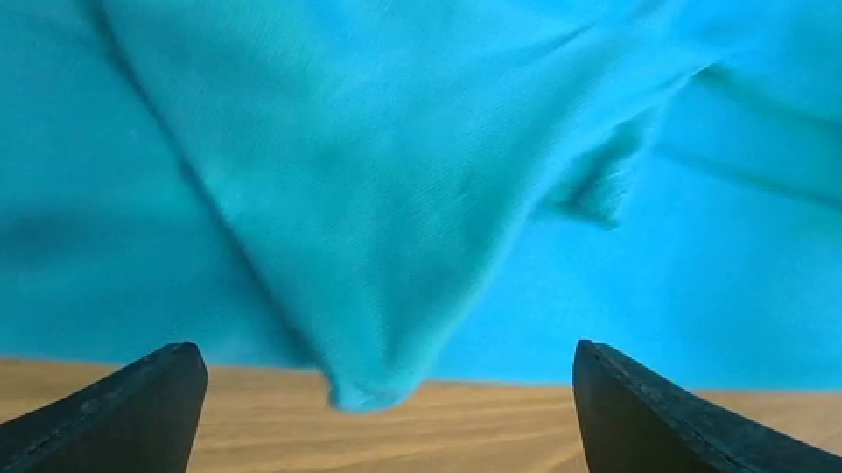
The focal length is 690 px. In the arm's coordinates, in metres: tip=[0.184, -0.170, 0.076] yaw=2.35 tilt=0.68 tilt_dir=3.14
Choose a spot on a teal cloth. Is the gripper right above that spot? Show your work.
Teal cloth: at (384, 120)
Going straight down, the gripper lands at: (288, 262)
Error right in the picture ≈ 0.031 m
Error up in the picture ≈ 0.038 m
Picture right, in the arm's axes = (cos(yaw), sin(yaw)) = (cos(2.35), sin(2.35)) = (-0.703, 0.711)
Picture up, in the arm's axes = (-sin(yaw), cos(yaw)) = (-0.711, -0.703)
Move = error right × picture right + error up × picture up = 0.031 × (-0.703, 0.711) + 0.038 × (-0.711, -0.703) = (-0.049, -0.005) m
Target = tip + move = (0.184, -0.170) + (-0.049, -0.005) = (0.135, -0.175) m
Distance to move = √((-0.049)² + (-0.005)²) = 0.049 m
Lined up (within 0.02 m)? 0.049 ≥ 0.02, so no
